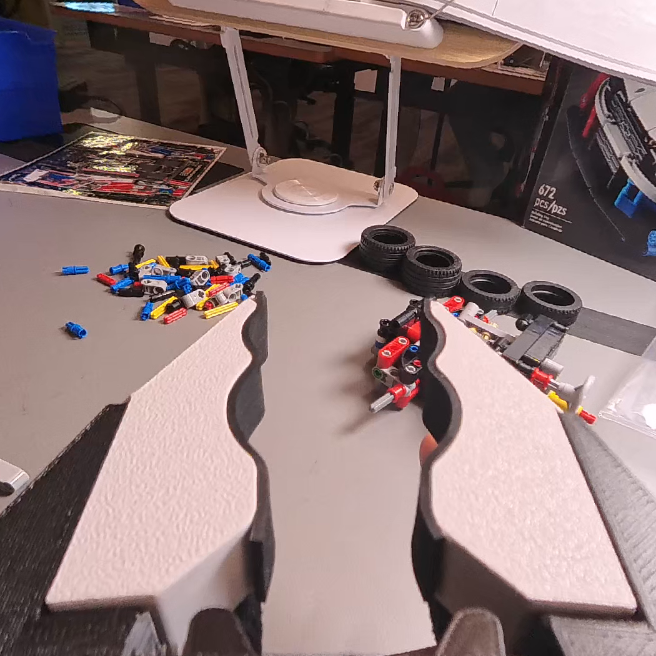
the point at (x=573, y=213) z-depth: 18 inches
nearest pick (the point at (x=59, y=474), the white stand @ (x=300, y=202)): the point at (x=59, y=474)
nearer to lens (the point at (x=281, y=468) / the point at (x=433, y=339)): the point at (x=433, y=339)
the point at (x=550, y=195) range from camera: 18 inches
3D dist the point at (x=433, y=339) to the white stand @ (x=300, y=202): 15 inches
